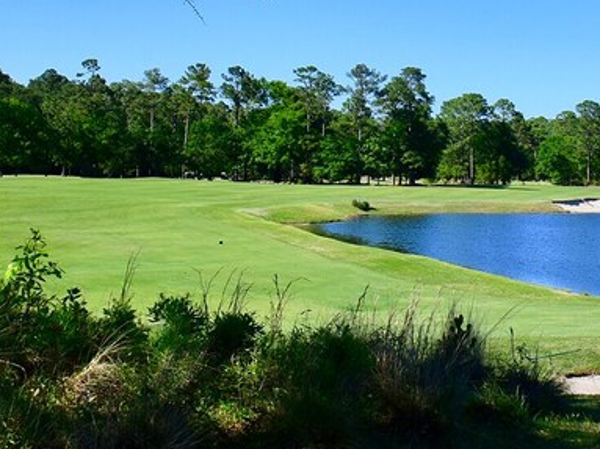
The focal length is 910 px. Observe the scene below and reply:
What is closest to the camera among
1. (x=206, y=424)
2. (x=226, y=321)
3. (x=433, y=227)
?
(x=206, y=424)

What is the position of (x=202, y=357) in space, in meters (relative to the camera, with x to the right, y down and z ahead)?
(-0.63, 0.89, 6.40)

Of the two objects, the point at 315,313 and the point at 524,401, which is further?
the point at 315,313

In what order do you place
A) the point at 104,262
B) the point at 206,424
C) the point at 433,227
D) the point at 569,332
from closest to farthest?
the point at 206,424
the point at 569,332
the point at 104,262
the point at 433,227

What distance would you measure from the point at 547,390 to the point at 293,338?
2255mm

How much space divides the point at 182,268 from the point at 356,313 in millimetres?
17731

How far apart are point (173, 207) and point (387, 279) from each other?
90.9 feet

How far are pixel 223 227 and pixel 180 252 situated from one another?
1015cm

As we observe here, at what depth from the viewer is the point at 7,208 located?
4691 centimetres

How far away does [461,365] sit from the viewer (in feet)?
23.2

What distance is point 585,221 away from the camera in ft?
213

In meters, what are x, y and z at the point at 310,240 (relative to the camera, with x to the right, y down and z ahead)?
(0.52, 0.60, 36.96)

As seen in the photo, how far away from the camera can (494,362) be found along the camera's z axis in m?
8.06

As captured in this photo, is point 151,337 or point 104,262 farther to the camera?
point 104,262

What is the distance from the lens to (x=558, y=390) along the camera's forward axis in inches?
297

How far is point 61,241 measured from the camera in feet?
107

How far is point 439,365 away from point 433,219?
5604 centimetres

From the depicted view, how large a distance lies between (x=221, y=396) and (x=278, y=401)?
1.31 feet

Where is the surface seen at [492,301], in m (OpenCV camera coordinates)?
(4.49, 1.79, 20.91)

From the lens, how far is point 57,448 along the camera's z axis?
527 cm

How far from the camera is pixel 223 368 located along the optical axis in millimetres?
6350

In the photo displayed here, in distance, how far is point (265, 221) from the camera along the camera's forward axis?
47576 millimetres

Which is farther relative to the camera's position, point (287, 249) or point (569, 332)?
point (287, 249)
